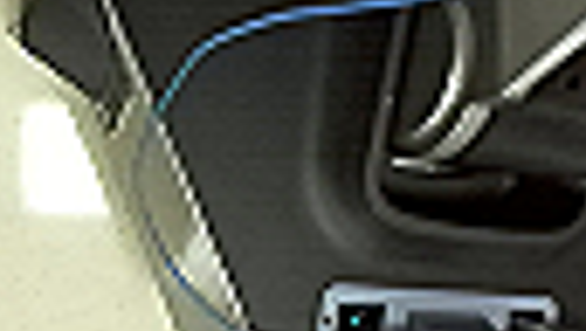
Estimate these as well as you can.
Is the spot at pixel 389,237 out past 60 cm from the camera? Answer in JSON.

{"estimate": false}

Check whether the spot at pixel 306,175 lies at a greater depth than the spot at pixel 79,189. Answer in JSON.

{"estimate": false}

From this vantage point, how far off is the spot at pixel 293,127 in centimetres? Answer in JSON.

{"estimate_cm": 42.3}

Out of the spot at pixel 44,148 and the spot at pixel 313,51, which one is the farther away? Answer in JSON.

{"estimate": "spot at pixel 44,148"}

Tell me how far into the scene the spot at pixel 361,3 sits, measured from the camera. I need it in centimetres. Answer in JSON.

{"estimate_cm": 41.3}

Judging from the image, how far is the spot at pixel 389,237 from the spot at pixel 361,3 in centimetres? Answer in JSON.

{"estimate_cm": 16.6}

